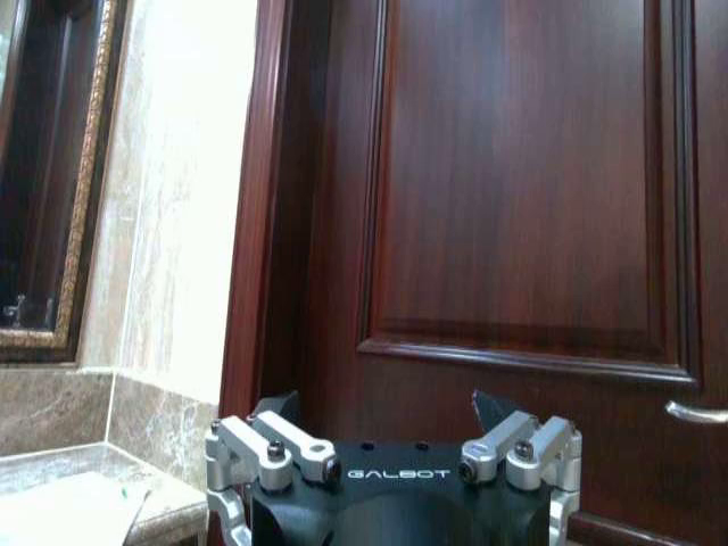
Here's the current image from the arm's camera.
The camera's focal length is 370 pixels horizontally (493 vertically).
the spot at pixel 281,294 camera depth	63.6 cm
the spot at pixel 117,279 z-depth	83.0 cm
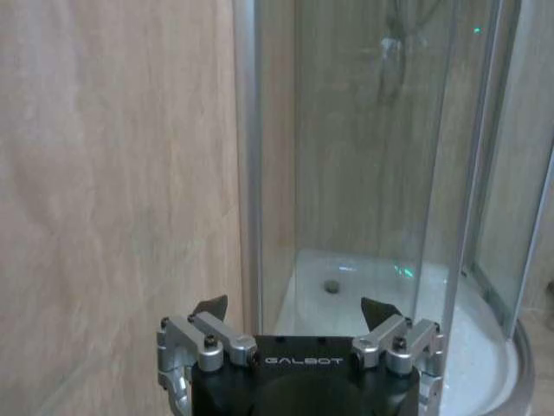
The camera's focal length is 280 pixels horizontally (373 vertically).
the spot at pixel 131,242 camera depth	32.0 cm
the spot at pixel 357,313 z-depth	66.1 cm
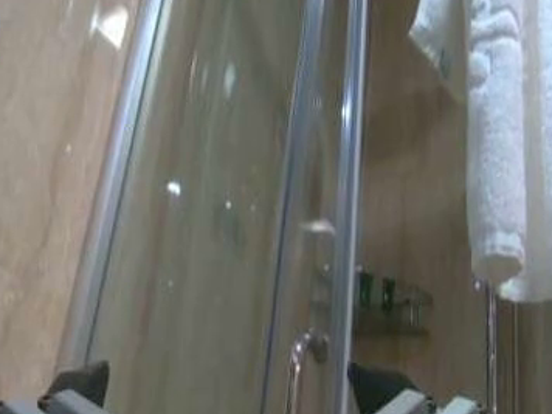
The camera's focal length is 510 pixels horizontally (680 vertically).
the spot at pixel 296,177 camera depth	59.3 cm
the spot at pixel 546,224 z-depth	42.5 cm
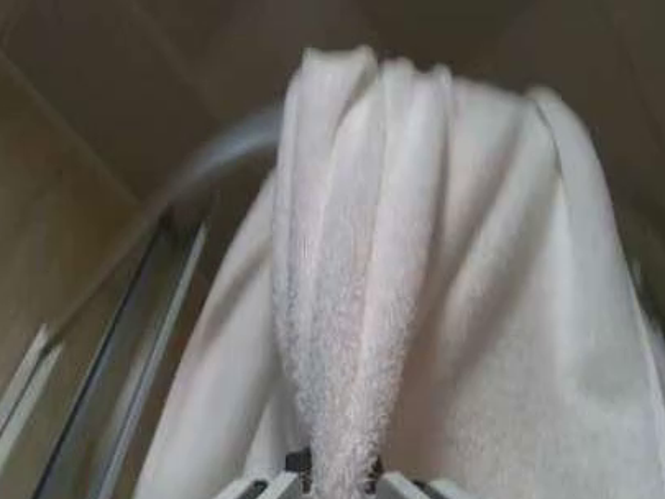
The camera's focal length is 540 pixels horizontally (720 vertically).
the spot at pixel 99,146 camera depth	112.9 cm
the spot at pixel 659,273 z-depth	65.1 cm
